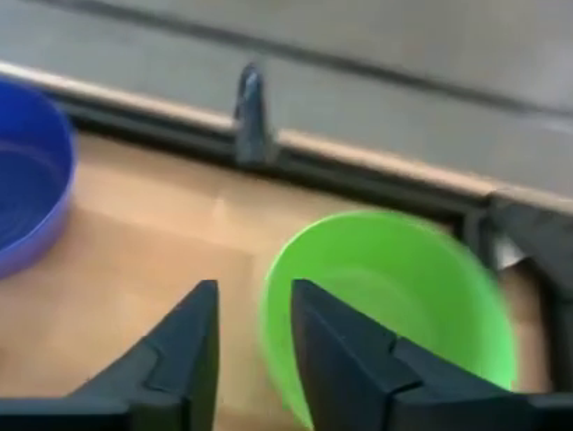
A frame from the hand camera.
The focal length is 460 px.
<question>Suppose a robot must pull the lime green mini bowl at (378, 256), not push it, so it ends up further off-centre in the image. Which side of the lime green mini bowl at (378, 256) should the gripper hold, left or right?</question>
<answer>right</answer>
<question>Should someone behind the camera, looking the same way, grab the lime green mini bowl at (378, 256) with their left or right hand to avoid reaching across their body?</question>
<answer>right</answer>
